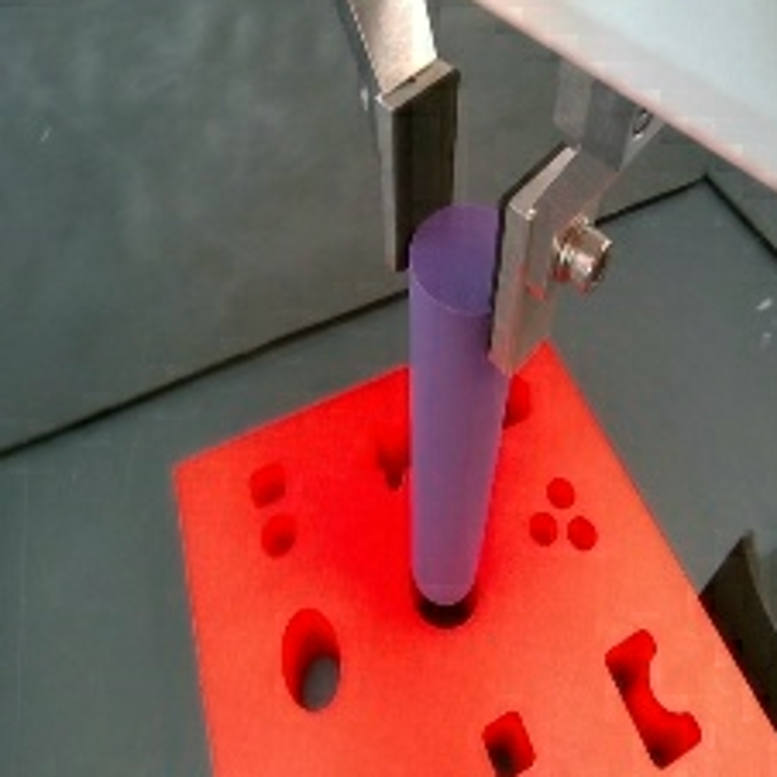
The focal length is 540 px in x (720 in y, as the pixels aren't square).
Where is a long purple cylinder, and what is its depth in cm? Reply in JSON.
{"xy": [455, 397], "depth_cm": 15.6}
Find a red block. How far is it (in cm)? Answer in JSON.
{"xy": [589, 685], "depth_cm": 24.5}
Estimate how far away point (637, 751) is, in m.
0.23
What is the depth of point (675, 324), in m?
0.42
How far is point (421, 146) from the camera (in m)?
0.14
